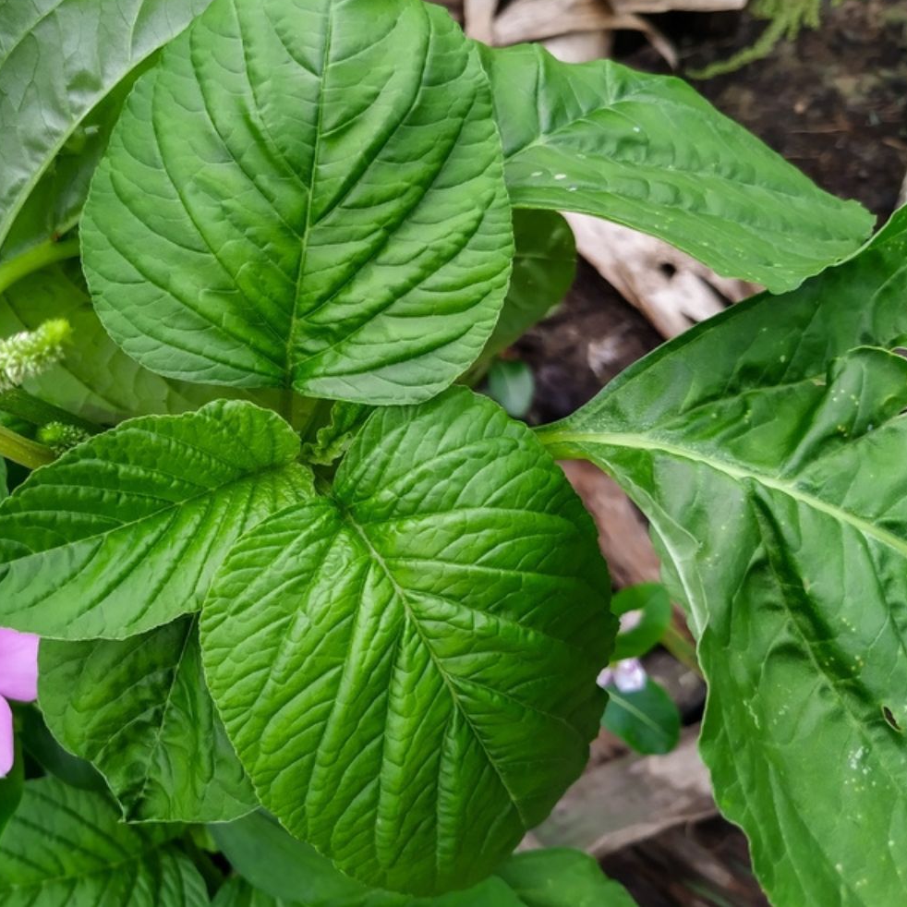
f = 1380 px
Prompt: Would you say pixel 308,723 sits under 10 centimetres away from the camera?
A: Yes
B: No
Response: B: No

Prompt: Give the depth of the leaf midrib at 432,656 relative to the camera.
A: 26 centimetres
B: 9 centimetres
C: 6 centimetres
D: 15 centimetres
Response: A: 26 centimetres

Prompt: I'd like the distance from the camera to pixel 807,733.
A: 6 centimetres
B: 28 centimetres
C: 13 centimetres
Response: B: 28 centimetres

Prompt: Camera distance of pixel 439,610?
A: 52 centimetres
B: 36 centimetres
C: 26 centimetres
Response: C: 26 centimetres

Prompt: What's the camera depth reading for pixel 554,657?
A: 3 centimetres
B: 26 centimetres
C: 6 centimetres
D: 12 centimetres
Response: B: 26 centimetres

Prompt: Measure the straight-line distance from pixel 554,657 to pixel 807,733.
A: 4 centimetres
B: 6 centimetres
Response: B: 6 centimetres

